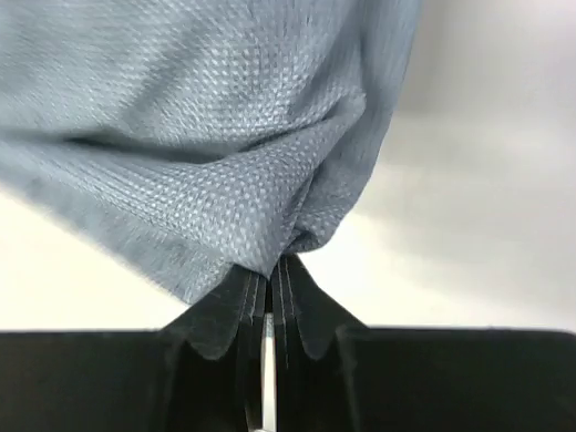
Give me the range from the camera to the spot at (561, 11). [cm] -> Approx. 21.8 cm
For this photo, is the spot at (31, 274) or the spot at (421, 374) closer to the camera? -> The spot at (421, 374)
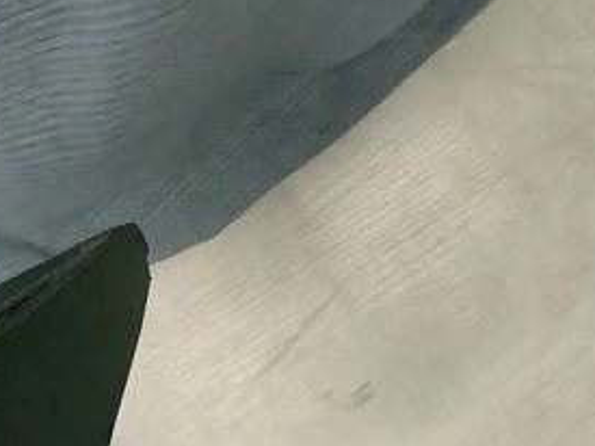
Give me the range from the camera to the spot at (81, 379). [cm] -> Approx. 12.8 cm
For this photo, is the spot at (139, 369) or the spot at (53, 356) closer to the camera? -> The spot at (53, 356)
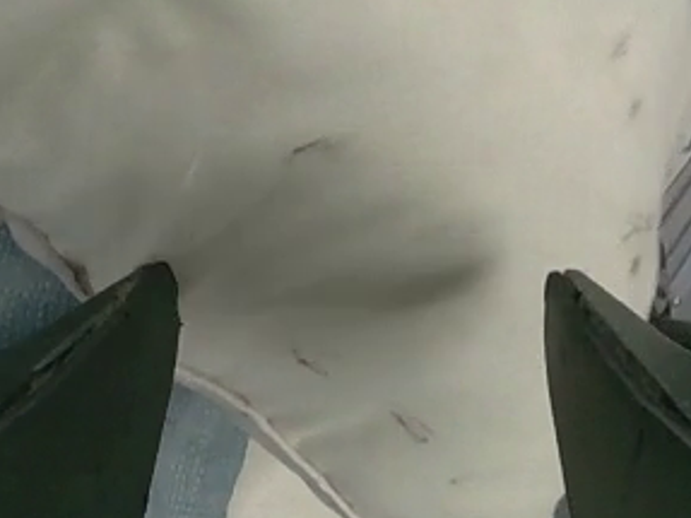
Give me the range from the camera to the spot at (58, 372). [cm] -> Approx. 10.2 cm
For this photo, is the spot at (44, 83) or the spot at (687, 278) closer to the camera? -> The spot at (44, 83)
